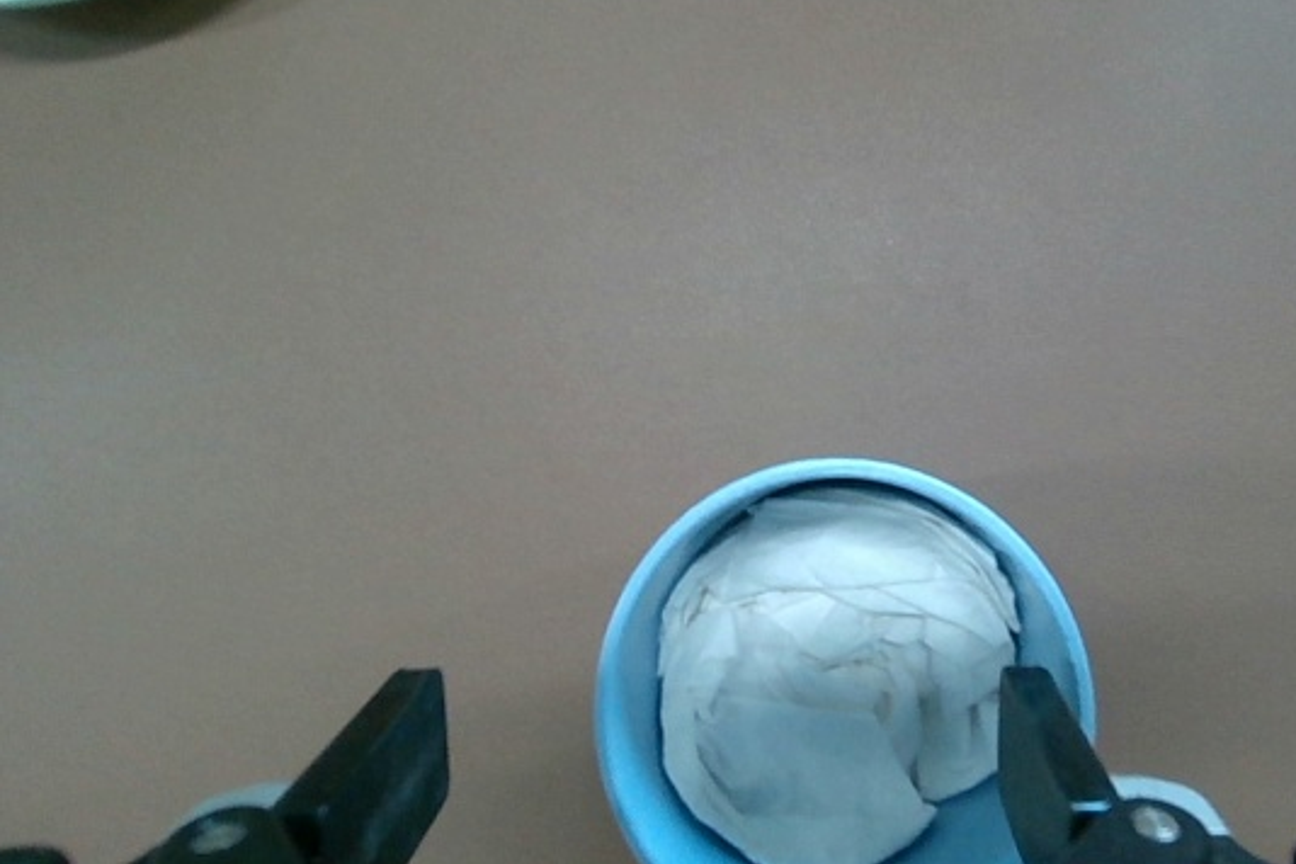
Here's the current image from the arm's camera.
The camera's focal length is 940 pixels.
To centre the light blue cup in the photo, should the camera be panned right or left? Right
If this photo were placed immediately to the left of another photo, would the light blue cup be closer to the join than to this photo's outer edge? Yes
